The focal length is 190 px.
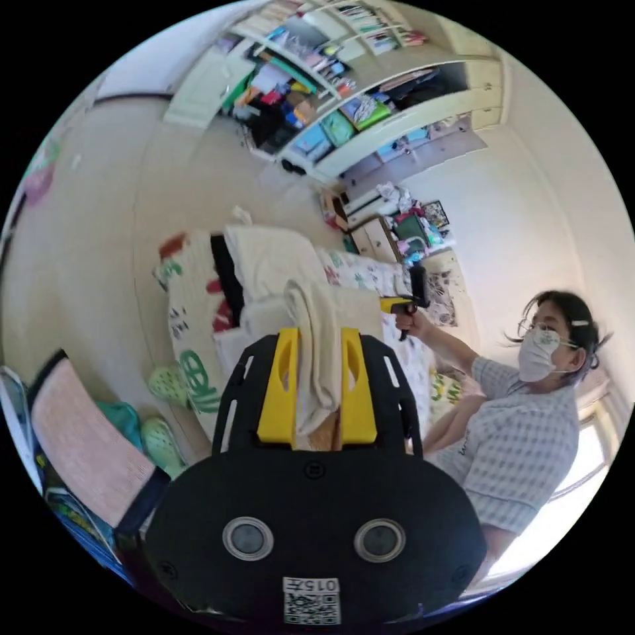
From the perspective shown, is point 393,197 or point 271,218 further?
point 393,197

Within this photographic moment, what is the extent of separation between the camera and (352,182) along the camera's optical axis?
195.7 centimetres

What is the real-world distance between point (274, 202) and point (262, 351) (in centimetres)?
139.8

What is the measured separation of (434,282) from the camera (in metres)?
1.61

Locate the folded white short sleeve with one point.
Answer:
[318, 351]

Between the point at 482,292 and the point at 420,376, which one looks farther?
the point at 482,292

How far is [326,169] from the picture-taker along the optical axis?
157.0 cm

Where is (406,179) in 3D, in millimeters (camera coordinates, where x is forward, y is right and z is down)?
(1595, 983, -1639)

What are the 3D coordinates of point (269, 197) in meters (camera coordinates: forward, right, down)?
(1.114, -0.364, -0.897)

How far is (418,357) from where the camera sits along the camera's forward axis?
121.0 cm

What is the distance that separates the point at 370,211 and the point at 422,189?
0.77 meters

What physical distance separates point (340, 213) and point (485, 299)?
5.912 ft

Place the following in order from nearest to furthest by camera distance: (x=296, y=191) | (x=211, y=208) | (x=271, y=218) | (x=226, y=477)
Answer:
(x=226, y=477) → (x=211, y=208) → (x=271, y=218) → (x=296, y=191)

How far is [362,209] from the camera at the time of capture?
1607 millimetres

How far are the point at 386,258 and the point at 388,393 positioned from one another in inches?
68.62

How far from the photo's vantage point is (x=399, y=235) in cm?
163.3

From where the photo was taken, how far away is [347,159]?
144.7 cm

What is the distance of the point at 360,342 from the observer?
4.11 inches
